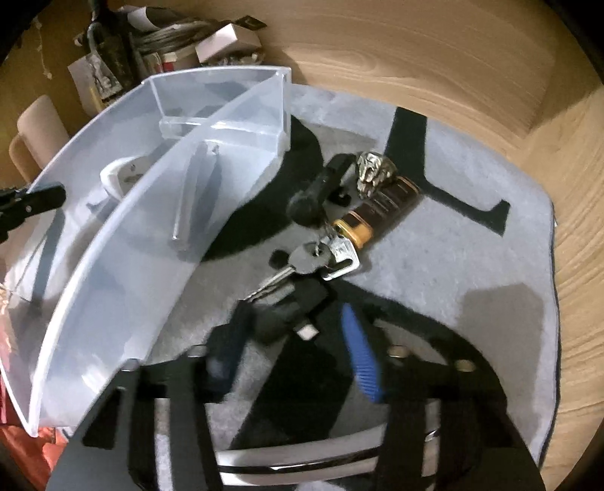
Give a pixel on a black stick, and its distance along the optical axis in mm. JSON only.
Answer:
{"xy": [317, 193], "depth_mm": 146}

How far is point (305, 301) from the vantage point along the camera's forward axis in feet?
0.408

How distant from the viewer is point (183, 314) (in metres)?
0.122

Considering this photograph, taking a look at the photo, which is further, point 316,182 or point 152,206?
point 316,182

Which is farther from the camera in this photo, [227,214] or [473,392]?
[227,214]

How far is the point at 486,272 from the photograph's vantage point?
0.436 ft

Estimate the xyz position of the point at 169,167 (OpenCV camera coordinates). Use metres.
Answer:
(-0.052, -0.034, 0.081)

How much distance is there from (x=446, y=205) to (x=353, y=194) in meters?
0.083

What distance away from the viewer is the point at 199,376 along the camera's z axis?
0.212 ft

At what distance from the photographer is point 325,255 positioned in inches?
5.32

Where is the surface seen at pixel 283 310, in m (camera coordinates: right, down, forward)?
(-0.007, 0.032, 0.121)

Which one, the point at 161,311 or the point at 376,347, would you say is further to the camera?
the point at 161,311

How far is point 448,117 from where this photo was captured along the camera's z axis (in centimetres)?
24.8

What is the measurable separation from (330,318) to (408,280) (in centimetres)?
5.5

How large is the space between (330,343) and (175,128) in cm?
25.5

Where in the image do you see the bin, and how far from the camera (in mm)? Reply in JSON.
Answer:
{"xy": [125, 234], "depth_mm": 71}

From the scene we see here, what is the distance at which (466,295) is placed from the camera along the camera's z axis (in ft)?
0.410

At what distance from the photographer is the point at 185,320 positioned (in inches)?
4.73

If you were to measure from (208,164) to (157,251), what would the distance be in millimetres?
50
